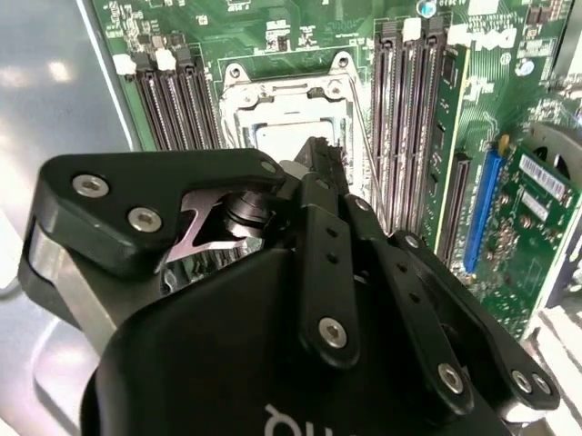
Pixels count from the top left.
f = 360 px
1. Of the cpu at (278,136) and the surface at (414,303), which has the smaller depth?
The surface at (414,303).
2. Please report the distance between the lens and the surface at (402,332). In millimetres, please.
79 millimetres.
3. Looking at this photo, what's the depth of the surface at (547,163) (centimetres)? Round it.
17 centimetres.
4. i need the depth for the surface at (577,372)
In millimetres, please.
232 millimetres.
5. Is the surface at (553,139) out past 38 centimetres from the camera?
No.
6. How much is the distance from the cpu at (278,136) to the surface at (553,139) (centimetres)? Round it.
13 centimetres.
